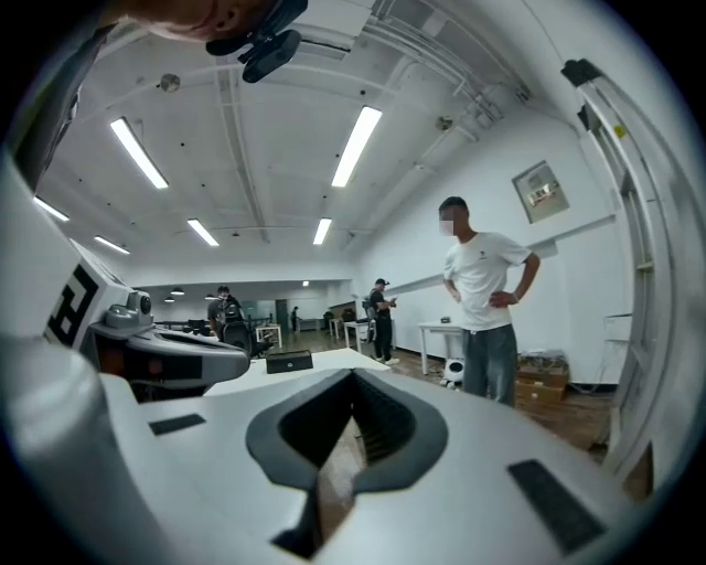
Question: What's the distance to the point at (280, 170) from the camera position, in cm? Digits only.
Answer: 238.7

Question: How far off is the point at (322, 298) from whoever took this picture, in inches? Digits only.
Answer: 265.7

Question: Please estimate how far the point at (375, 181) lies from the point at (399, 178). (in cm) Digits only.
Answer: 49.3

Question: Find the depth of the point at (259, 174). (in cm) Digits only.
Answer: 237.8

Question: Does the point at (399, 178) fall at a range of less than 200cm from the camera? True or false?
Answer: false

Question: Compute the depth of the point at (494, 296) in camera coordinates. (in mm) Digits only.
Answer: 772

